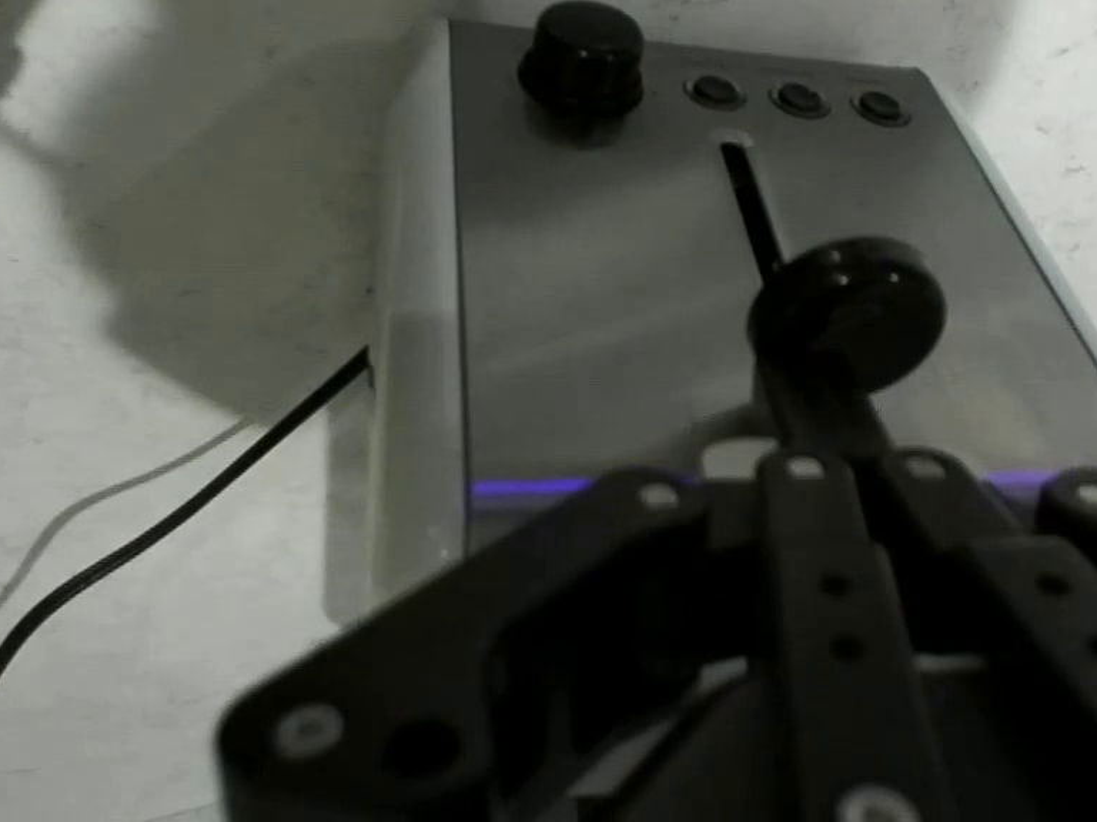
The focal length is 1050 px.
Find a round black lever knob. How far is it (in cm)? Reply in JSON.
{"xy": [850, 313], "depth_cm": 15.9}
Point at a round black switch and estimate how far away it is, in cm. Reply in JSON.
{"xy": [578, 70], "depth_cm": 23.7}
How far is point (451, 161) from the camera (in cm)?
22.8
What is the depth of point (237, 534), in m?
0.45
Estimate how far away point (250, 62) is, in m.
0.29
